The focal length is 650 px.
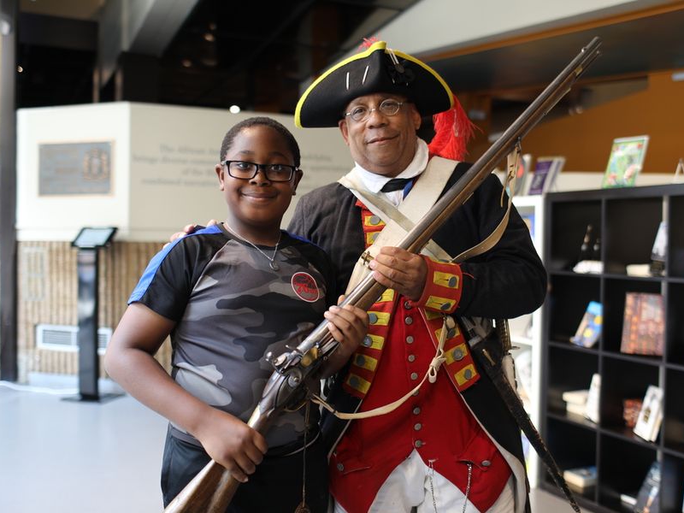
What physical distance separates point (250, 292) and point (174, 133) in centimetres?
504

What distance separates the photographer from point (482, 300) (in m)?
1.42

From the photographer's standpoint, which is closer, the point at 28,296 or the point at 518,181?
the point at 518,181

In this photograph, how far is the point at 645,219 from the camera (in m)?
3.36

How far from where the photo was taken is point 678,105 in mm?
6412

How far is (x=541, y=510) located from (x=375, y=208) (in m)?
2.50

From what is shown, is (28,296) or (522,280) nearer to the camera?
(522,280)

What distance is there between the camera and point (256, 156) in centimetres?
134

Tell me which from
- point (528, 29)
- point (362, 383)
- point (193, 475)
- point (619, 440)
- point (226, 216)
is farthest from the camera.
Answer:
point (226, 216)

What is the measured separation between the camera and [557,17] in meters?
4.82

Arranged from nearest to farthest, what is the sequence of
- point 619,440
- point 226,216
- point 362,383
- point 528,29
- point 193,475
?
point 193,475
point 362,383
point 619,440
point 528,29
point 226,216

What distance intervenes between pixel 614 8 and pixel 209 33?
171 inches

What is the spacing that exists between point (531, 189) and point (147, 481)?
286 centimetres

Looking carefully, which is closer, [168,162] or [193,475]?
[193,475]

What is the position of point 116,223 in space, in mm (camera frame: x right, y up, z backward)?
(-2022, 296, -5865)

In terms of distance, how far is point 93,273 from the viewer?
562 centimetres

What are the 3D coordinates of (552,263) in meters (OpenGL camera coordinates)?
(1.20, -0.04, -3.67)

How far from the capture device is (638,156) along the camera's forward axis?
3405 millimetres

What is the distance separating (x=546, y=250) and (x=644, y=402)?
94 cm

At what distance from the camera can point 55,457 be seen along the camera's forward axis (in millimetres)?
4076

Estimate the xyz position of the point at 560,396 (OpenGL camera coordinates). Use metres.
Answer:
(1.24, -0.79, -3.67)

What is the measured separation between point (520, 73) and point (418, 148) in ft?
17.3

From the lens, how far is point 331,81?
5.40ft
